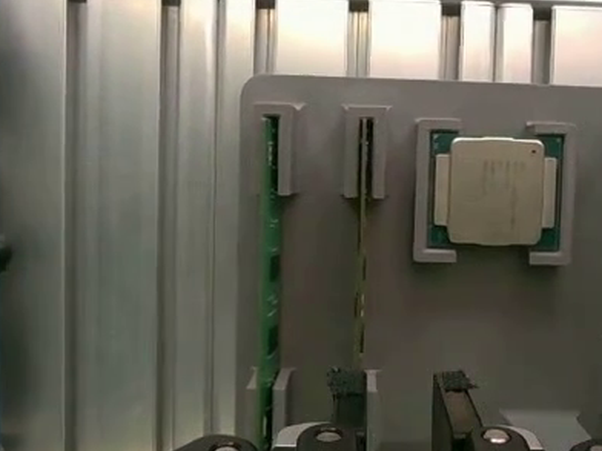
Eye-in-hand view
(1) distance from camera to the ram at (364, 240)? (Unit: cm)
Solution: Around 25cm.
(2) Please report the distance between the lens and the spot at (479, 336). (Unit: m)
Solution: Around 0.25m.
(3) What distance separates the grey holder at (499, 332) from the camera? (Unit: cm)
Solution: Around 25cm.
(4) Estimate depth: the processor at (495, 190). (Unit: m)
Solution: Around 0.23m.
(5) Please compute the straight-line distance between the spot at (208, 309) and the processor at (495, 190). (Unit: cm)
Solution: Around 13cm.
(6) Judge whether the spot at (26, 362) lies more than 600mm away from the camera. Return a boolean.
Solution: False
